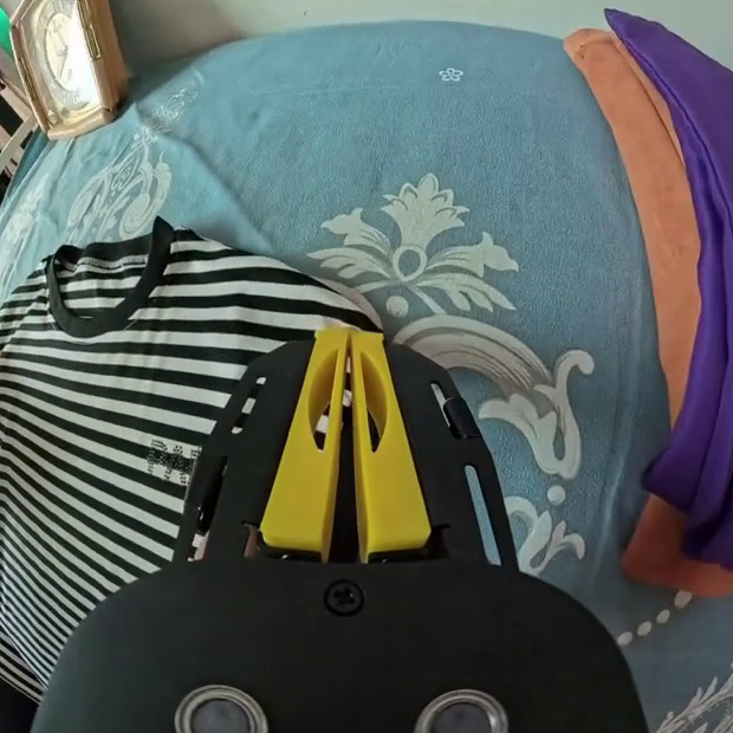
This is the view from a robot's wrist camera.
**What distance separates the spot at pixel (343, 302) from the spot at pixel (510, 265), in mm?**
99 millimetres

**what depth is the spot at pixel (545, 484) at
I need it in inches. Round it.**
6 inches

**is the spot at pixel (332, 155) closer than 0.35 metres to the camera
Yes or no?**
yes

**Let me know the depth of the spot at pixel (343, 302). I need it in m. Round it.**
0.19 metres

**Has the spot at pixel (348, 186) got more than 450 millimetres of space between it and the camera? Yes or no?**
no

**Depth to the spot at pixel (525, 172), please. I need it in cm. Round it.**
18 centimetres

